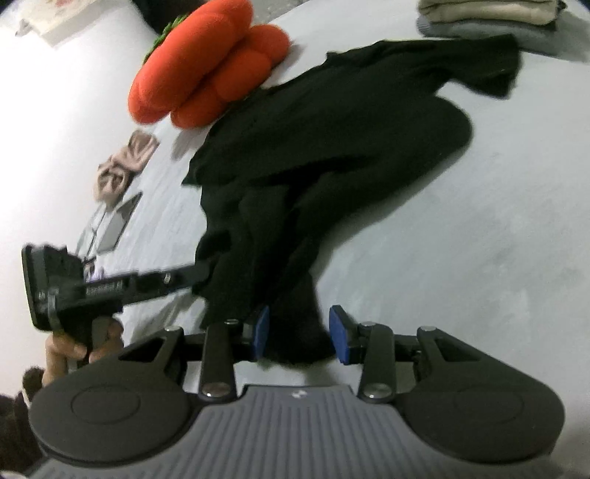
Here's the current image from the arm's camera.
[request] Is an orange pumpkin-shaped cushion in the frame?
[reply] yep
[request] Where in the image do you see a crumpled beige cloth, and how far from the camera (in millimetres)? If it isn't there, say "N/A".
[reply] (122,166), 783mm
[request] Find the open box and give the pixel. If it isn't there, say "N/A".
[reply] N/A
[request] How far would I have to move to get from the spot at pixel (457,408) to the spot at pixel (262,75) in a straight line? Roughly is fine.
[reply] roughly 588mm
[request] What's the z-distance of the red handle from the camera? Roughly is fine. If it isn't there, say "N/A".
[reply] N/A
